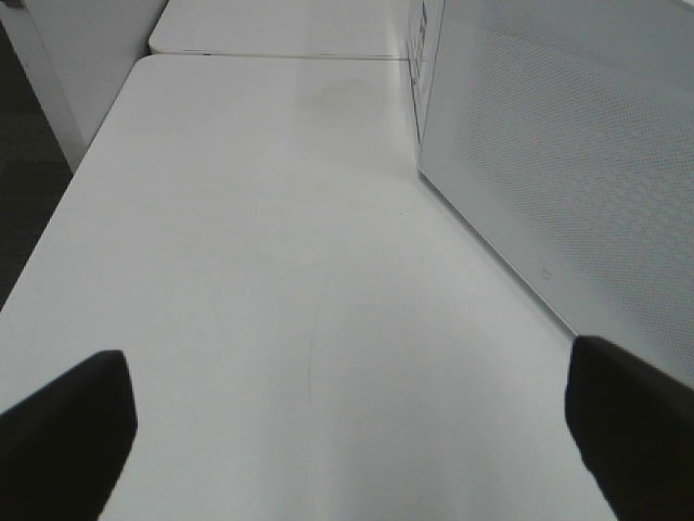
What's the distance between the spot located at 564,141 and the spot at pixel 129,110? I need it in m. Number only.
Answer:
0.486
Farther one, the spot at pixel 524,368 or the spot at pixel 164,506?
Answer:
spot at pixel 524,368
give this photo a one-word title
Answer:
emptiness
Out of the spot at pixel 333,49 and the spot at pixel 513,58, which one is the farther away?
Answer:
spot at pixel 333,49
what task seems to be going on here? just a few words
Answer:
unclear, gripper isn't holding anything
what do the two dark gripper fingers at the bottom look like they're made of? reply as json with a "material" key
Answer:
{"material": "black plastic or rubber"}
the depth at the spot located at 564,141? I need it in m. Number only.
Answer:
0.360
